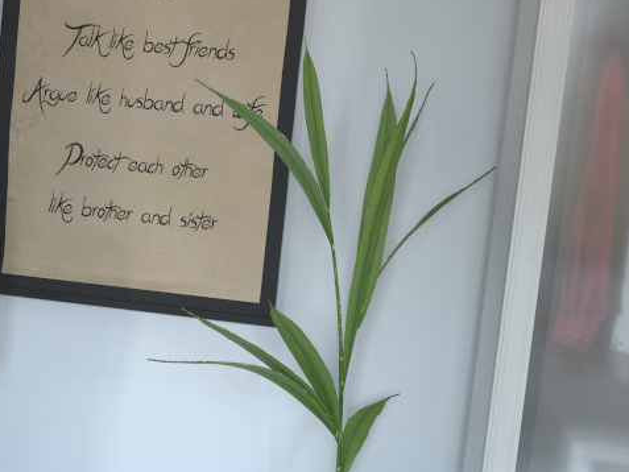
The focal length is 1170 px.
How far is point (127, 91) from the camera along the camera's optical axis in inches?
113

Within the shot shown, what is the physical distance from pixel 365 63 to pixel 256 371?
879 millimetres

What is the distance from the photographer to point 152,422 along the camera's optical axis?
2.97 metres

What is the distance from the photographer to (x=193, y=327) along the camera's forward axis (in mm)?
2948

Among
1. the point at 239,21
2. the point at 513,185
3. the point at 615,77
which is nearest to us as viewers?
the point at 513,185

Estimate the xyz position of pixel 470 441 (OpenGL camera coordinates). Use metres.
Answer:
(0.34, -0.46, -2.61)

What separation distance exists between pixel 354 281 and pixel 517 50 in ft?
1.99

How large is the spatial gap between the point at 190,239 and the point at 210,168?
185 millimetres

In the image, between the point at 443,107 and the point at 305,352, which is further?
the point at 443,107

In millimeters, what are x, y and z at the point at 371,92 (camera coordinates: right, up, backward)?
(136, 347, -2869)

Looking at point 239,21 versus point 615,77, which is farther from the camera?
point 615,77

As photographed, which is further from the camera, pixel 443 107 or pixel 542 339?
pixel 542 339

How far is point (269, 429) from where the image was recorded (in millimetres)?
2949

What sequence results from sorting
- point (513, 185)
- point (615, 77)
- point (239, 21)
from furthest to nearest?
point (615, 77)
point (239, 21)
point (513, 185)

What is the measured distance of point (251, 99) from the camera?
2.86 meters

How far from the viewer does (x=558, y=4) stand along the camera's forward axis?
209cm

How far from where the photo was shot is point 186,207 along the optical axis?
114 inches

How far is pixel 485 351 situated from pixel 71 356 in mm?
1111

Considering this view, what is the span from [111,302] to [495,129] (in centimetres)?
104

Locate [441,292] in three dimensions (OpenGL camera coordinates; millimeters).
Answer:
(309, -138, -2890)

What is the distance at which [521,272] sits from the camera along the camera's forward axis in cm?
213

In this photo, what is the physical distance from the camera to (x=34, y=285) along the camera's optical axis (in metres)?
2.95

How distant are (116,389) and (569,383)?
2.22 meters
